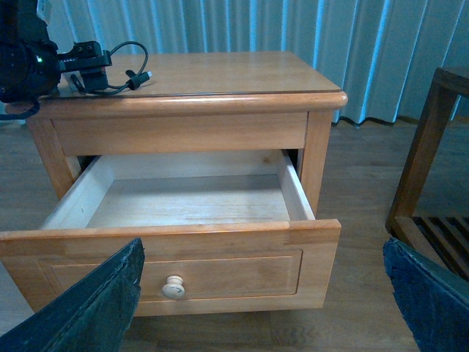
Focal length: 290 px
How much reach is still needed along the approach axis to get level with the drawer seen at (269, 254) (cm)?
Around 16.5 centimetres.

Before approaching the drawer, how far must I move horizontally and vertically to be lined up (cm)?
3.0 centimetres right, then 16.6 centimetres down.

